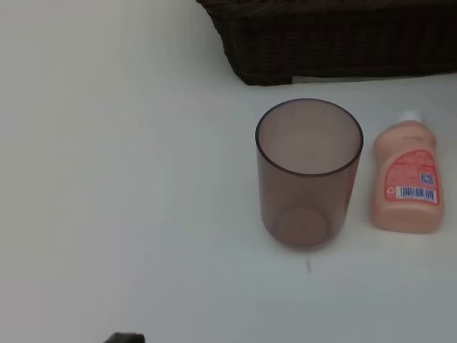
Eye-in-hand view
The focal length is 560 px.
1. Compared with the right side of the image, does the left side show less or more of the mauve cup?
Less
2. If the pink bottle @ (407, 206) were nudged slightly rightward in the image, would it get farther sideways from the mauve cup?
Yes
